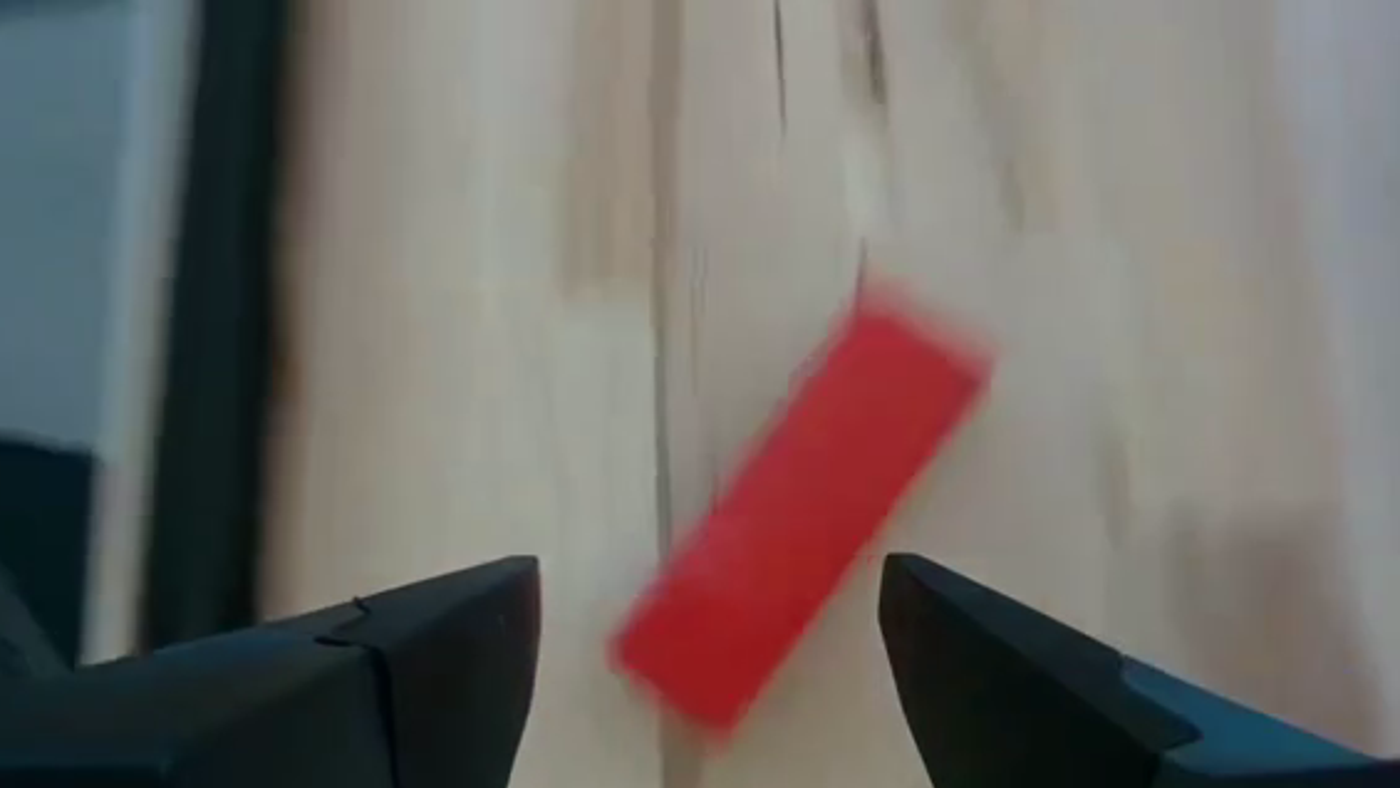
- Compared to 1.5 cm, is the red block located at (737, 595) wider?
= yep
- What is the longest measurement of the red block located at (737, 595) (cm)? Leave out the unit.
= 8.8
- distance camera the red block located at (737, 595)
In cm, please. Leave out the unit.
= 15.3
